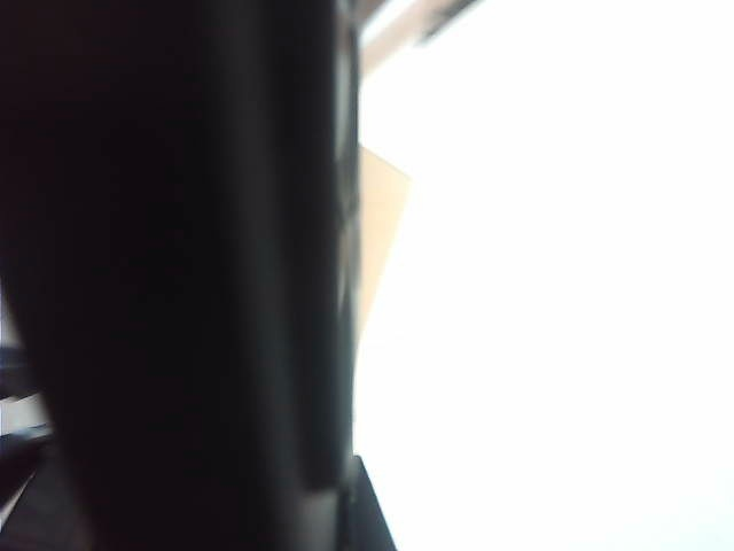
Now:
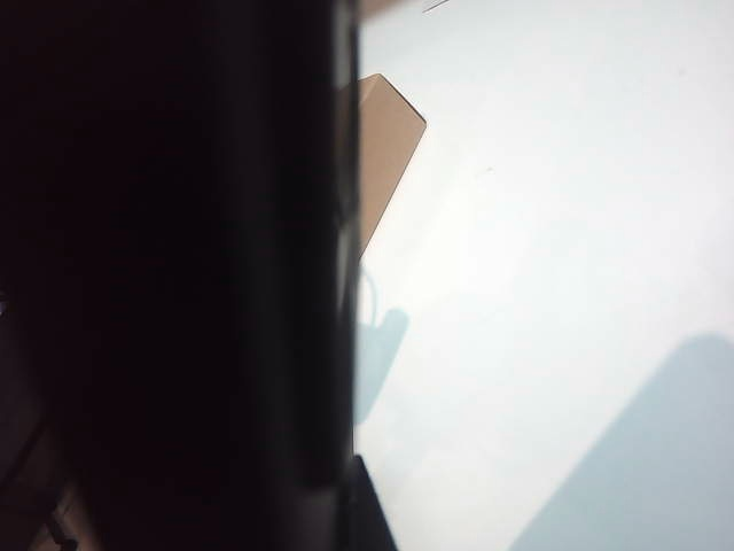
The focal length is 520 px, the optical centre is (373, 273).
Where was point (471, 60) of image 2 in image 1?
[452, 110]
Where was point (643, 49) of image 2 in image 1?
[617, 74]
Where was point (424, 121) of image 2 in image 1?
[412, 178]
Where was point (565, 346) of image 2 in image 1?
[568, 420]
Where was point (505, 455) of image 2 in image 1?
out of view
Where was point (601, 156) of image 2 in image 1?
[585, 196]
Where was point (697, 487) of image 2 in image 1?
out of view
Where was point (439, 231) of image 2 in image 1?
[432, 294]
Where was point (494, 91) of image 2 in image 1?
[475, 139]
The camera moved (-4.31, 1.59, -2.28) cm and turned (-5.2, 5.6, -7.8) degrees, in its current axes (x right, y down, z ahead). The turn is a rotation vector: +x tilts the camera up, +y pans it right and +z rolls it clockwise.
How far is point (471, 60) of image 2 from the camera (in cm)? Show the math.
In image 1: (452, 110)
Lens distortion: small
With the camera's turn undone = (452, 110) rotated by (5.2, -5.6, 7.8) degrees = (427, 68)
Shift in x = 427 − 471 = -44 px
Pixels from centre = 427 − 373 = 54 px
Depth = (focal length × move right − pixels from centre × move ahead) / shift = (520 × (-4.31) − 54 × (-2.28)) / (-44) = (-2241.2 − (-123.12)) / (-44) = -2118.08 / (-44) = 48.1 cm
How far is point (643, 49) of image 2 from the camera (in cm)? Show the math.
In image 1: (617, 74)
Lens distortion: small
With the camera's turn undone = (617, 74) rotated by (5.2, -5.6, 7.8) degrees = (592, 60)
Shift in x = 592 − 643 = -51 px
Pixels from centre = 592 − 373 = 219 px
Depth = (focal length × move right − pixels from centre × move ahead) / shift = (520 × (-4.31) − 219 × (-2.28)) / (-51) = (-2241.2 − (-499.32)) / (-51) = -1741.88 / (-51) = 34.2 cm
